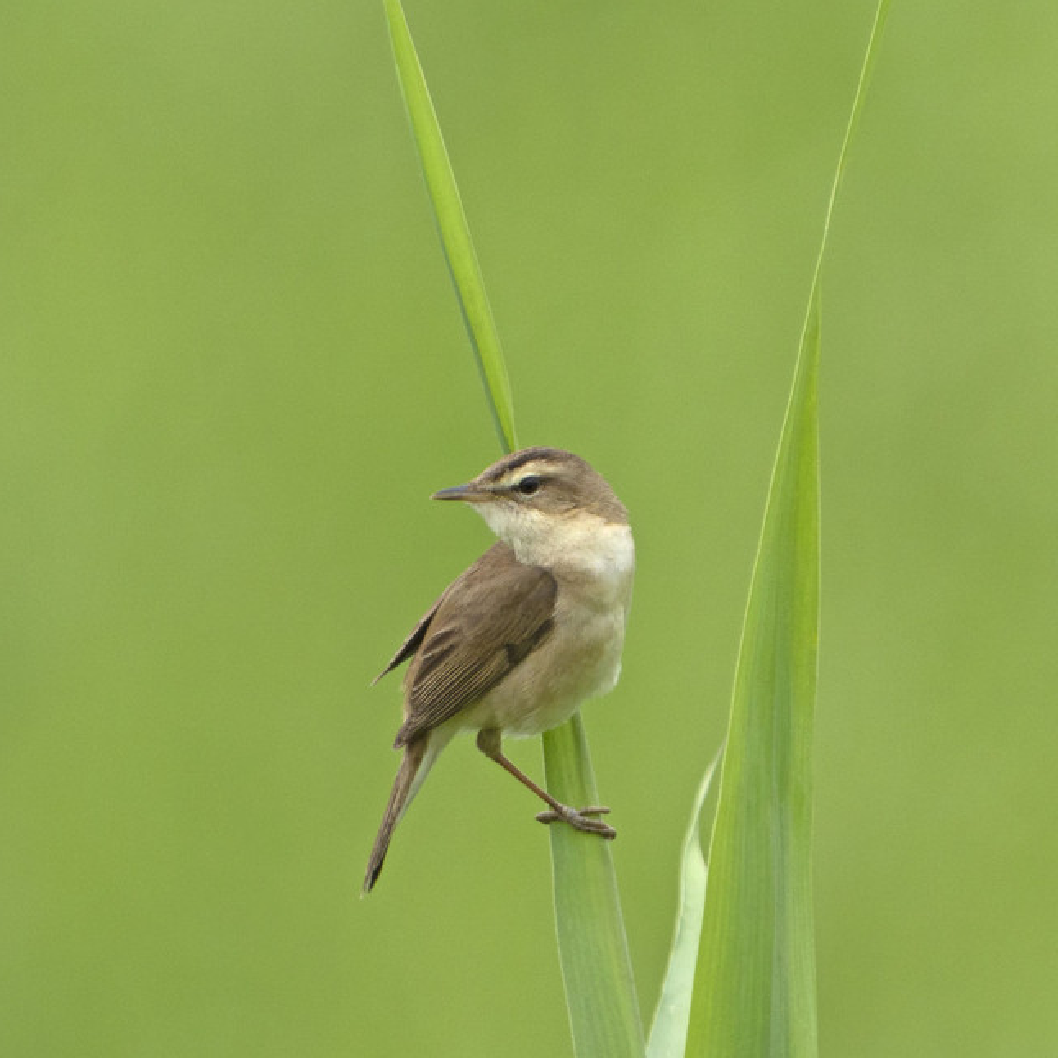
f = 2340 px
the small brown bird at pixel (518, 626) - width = 0.046 m
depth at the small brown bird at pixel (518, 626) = 0.559 m
